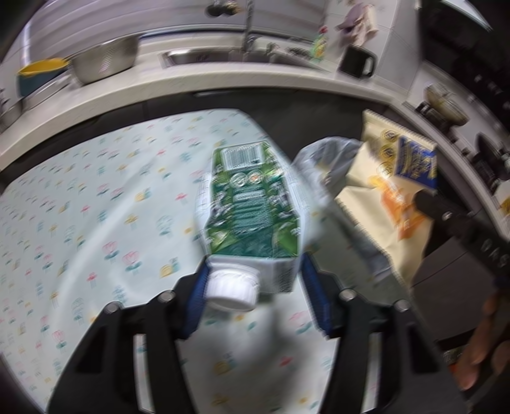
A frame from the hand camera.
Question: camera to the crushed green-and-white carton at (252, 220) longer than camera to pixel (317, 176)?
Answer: nope

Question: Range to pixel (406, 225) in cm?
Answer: approx. 12.8 cm

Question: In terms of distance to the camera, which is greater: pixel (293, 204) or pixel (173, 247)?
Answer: pixel (173, 247)

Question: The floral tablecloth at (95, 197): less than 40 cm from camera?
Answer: yep

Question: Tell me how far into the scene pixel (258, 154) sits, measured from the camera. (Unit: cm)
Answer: approx. 14.6 cm

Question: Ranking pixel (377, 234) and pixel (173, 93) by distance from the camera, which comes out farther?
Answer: pixel (173, 93)

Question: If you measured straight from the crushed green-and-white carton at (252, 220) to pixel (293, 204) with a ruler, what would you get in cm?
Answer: approx. 2.8 cm

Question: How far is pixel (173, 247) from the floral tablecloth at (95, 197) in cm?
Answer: approx. 13.8 cm

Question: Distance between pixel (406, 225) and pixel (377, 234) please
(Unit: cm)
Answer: approx. 4.3 cm

